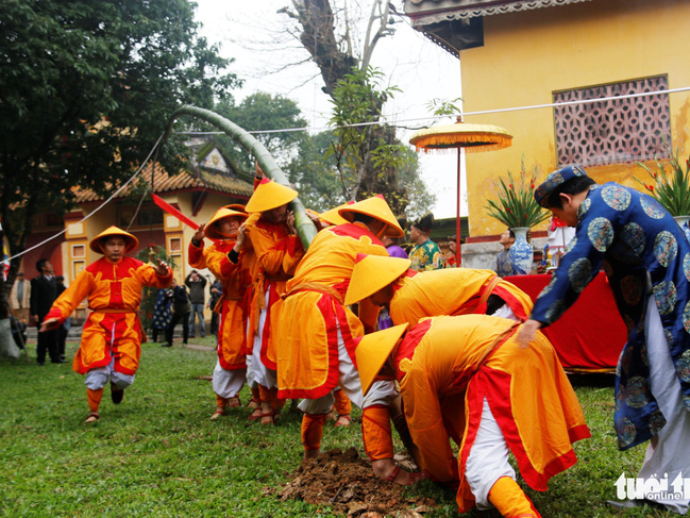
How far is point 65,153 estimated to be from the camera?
498 inches

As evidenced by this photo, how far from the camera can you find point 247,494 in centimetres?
368

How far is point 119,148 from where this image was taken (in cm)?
1197

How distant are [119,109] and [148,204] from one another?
31.9 ft

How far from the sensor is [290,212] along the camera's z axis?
5473 millimetres

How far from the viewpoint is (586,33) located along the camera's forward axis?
8.89 m

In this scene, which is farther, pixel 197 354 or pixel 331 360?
pixel 197 354

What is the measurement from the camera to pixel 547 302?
2.74m

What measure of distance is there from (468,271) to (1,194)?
11.4m

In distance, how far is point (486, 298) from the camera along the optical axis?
3.25 metres

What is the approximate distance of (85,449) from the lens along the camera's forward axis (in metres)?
5.05

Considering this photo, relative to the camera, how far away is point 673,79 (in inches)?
336

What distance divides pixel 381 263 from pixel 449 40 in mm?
7064

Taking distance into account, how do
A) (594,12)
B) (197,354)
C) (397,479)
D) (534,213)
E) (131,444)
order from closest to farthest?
(397,479) < (131,444) < (534,213) < (594,12) < (197,354)

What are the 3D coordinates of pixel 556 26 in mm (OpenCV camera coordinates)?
(2929, -3224, 9022)

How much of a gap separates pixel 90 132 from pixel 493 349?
1137 cm

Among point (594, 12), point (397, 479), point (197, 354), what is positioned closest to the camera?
point (397, 479)

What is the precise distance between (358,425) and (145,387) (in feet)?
13.3

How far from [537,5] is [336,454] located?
6743mm

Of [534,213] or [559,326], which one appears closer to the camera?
[559,326]

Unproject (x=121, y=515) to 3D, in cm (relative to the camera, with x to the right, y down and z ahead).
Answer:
(-119, 136, 345)

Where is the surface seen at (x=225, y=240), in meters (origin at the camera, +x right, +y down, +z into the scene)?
(-1.18, -0.18, 6.46)

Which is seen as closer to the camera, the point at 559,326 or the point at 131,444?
the point at 131,444
